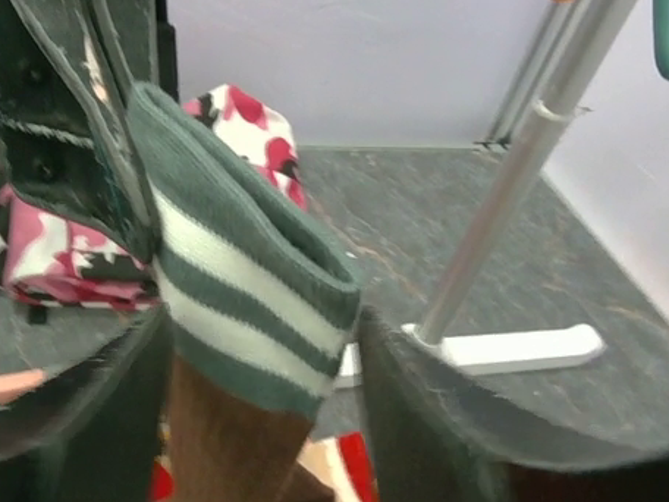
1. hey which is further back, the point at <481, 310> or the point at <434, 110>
It's the point at <434, 110>.
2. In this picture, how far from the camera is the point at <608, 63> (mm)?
It's 797 millimetres away.
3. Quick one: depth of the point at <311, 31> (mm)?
Roughly 753 millimetres from the viewpoint.
